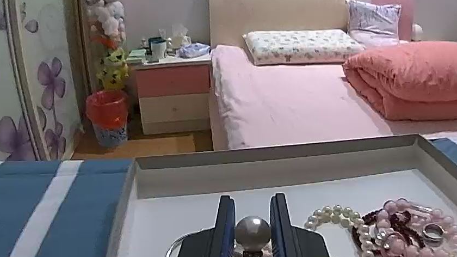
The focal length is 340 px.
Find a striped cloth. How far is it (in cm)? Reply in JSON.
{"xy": [1, 238], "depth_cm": 23.6}
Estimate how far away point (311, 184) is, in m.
0.332
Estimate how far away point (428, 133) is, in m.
1.099
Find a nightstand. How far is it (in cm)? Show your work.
Location: (173, 88)
Opposite edges: (169, 57), (176, 132)
Size in the image = sqrt((176 - 169)**2 + (132 - 57)**2) = 75 px
Physical size ~ 45.2 cm
Distance from the camera = focal length * physical size / size in the image = 340 * 45.2 / 75 = 204.9 cm
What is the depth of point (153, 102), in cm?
191.5
